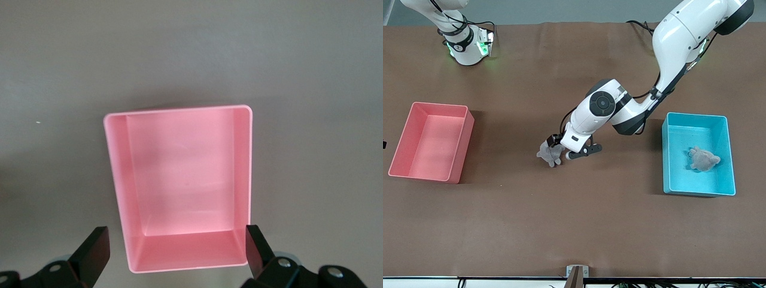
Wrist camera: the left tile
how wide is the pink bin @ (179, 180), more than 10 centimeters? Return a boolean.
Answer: true
